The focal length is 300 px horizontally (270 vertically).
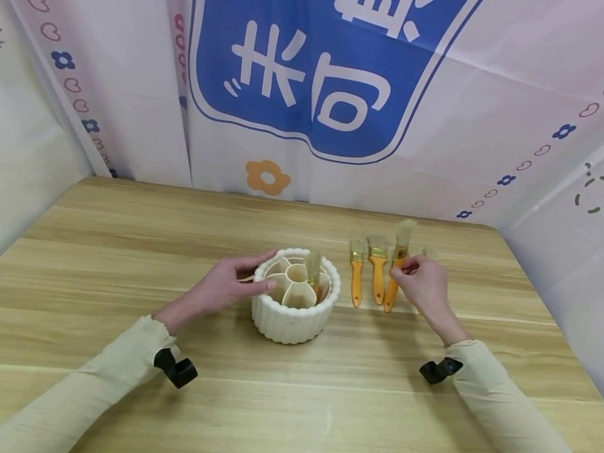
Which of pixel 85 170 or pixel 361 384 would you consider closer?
pixel 361 384

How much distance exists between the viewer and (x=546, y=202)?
66.6 centimetres

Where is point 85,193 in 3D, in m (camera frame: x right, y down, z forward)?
(-0.454, -0.076, 0.651)

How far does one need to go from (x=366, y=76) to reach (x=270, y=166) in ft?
0.901

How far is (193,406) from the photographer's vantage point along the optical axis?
0.394m

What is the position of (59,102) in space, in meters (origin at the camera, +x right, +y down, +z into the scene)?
(-0.439, -0.249, 0.564)

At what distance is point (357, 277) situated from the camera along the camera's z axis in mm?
583

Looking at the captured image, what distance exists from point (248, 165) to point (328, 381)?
483 mm

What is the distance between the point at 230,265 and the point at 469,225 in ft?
2.078

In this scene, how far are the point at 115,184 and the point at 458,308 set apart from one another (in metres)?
0.772

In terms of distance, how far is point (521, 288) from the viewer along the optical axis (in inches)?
24.36

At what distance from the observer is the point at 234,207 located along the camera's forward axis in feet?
2.210

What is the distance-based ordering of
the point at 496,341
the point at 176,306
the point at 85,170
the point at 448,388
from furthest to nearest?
1. the point at 85,170
2. the point at 496,341
3. the point at 448,388
4. the point at 176,306

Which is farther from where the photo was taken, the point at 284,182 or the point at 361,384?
the point at 284,182

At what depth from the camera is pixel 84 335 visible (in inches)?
17.22

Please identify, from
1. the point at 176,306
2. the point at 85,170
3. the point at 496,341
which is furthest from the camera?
the point at 85,170

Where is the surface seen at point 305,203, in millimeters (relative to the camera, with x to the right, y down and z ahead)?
(8, -61, 729)

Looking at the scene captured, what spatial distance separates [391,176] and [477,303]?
32.7 cm

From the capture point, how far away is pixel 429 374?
0.414 metres

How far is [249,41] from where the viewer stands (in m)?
0.485

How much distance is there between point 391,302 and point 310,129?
0.386 metres

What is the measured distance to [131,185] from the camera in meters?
0.694

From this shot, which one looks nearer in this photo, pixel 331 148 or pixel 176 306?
pixel 176 306
